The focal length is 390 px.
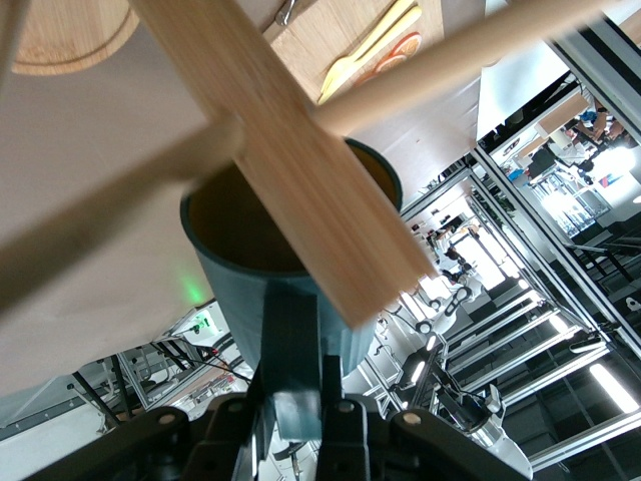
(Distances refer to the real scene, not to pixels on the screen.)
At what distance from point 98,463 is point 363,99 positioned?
111mm

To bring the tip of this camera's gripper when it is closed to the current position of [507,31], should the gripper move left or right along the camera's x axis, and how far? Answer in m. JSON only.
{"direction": "right", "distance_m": 0.052}

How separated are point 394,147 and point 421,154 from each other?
24.8cm

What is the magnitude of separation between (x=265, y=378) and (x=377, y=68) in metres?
0.54

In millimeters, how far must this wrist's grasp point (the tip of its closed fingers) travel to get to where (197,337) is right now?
1136

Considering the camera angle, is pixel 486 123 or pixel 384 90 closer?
pixel 384 90

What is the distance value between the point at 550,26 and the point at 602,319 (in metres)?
2.02

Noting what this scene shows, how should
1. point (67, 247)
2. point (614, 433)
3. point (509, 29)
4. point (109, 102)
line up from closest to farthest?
point (509, 29) < point (67, 247) < point (109, 102) < point (614, 433)

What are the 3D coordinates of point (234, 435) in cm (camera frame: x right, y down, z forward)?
(-2.4, 5.1, 10.3)

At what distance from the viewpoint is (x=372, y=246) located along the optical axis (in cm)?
9.9

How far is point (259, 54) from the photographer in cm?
11.4

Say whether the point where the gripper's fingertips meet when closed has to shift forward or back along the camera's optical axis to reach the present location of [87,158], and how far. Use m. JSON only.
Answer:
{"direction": "forward", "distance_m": 0.236}

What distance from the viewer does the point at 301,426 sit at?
5.06 inches

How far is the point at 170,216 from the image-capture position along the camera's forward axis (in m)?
0.60

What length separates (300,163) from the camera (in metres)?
0.10

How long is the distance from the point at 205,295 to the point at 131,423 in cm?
102.9

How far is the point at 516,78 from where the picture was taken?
110.9 cm

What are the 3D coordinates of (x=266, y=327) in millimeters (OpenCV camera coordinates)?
(-17, 25, 116)

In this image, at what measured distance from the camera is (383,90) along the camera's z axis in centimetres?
9.8

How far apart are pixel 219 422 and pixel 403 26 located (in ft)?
1.74

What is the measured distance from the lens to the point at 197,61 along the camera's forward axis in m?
0.11

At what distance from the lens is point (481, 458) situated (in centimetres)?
9.3

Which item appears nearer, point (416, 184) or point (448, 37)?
point (448, 37)

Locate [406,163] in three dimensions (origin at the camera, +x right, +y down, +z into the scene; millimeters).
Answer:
(249, -245, 1175)

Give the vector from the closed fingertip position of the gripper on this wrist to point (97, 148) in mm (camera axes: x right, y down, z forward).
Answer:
(-222, -161, 232)

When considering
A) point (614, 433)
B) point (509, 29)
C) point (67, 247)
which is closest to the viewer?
point (509, 29)

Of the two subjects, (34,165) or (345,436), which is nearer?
(345,436)
